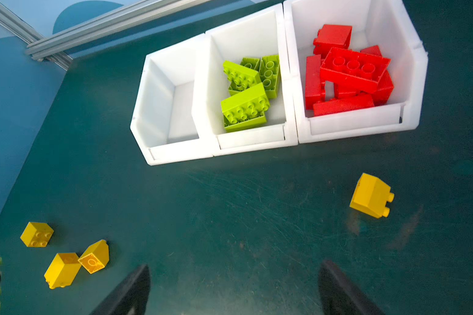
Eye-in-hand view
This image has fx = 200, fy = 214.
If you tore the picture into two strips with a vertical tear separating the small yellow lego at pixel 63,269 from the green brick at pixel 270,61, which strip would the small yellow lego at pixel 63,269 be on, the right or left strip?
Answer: left
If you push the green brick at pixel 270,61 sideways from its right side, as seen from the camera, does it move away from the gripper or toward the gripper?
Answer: toward the gripper
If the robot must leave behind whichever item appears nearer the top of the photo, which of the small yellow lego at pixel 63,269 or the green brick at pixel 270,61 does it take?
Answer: the small yellow lego
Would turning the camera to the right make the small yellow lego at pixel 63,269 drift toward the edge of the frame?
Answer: yes
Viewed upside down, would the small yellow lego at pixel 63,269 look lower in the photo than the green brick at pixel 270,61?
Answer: no
